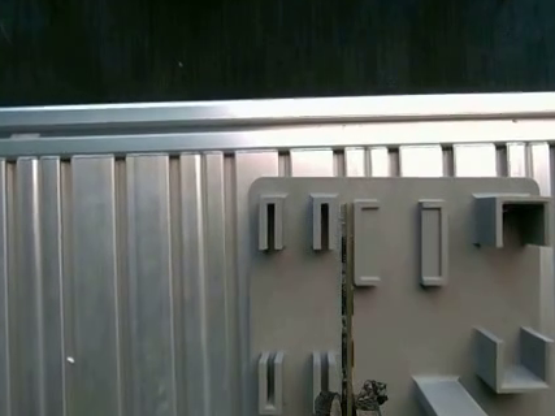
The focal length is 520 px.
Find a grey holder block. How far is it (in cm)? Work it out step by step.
Location: (524, 377)
Edge pixels: (475, 360), (550, 360)
Size in pixels = 550 - 475 = 75 px
Actual size ~ 4.9 cm
Depth = focal length * actual size / size in pixels = 520 * 4.9 / 75 = 34.0 cm
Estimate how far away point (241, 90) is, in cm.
119.2
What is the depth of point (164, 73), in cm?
119.1
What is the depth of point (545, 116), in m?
0.38
